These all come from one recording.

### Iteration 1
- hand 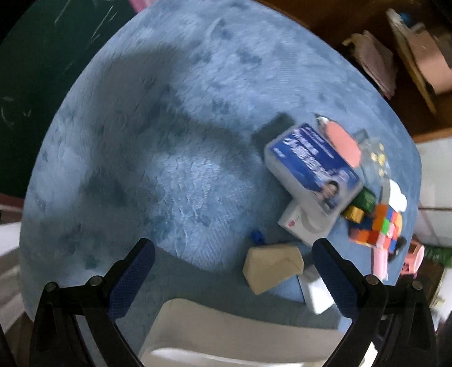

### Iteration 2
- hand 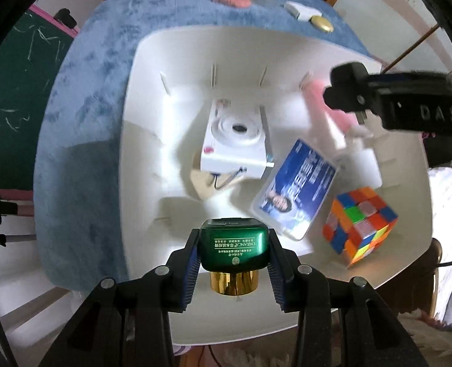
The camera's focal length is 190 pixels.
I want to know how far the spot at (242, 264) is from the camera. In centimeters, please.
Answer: 8.4
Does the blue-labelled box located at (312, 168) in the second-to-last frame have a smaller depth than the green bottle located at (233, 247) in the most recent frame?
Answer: No.
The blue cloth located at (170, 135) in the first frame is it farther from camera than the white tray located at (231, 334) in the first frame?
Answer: Yes.
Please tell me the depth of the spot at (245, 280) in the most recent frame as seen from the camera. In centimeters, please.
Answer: 8.8
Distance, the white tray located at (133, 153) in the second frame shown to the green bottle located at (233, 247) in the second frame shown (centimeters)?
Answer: 8.7
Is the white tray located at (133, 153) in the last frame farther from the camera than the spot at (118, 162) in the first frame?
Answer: No.
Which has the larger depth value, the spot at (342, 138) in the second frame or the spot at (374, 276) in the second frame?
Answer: spot at (342, 138) in the second frame
